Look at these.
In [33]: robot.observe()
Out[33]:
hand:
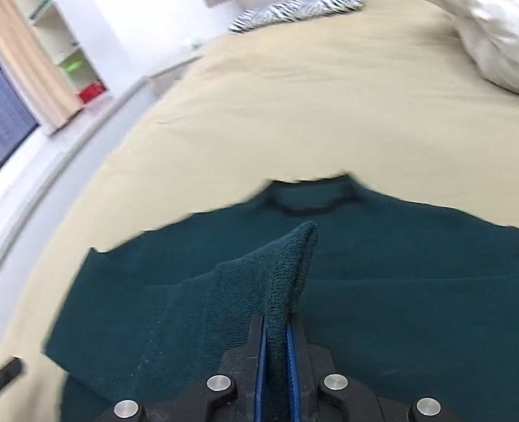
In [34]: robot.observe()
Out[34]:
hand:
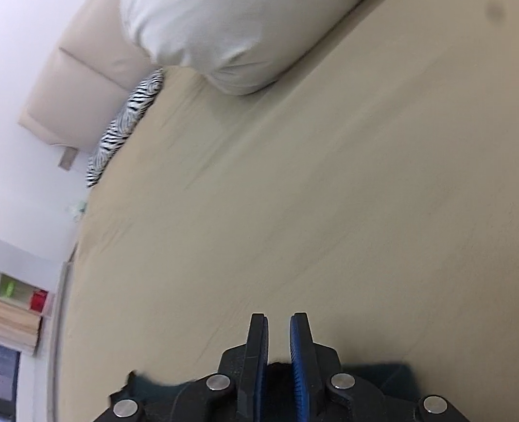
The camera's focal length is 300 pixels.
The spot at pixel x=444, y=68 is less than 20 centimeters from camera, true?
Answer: yep
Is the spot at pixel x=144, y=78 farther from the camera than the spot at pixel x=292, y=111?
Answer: yep
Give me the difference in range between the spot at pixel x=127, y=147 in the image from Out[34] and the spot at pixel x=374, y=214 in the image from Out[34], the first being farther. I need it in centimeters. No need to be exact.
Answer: I'd say 77 centimeters.
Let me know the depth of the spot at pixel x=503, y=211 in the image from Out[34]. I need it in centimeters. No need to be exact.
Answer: About 9 centimeters.
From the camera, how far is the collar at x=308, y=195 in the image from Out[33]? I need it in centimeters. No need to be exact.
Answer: Approximately 29 centimeters.
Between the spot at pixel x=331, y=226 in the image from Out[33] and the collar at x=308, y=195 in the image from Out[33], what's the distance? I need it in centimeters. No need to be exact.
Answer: Straight line: 5 centimeters.
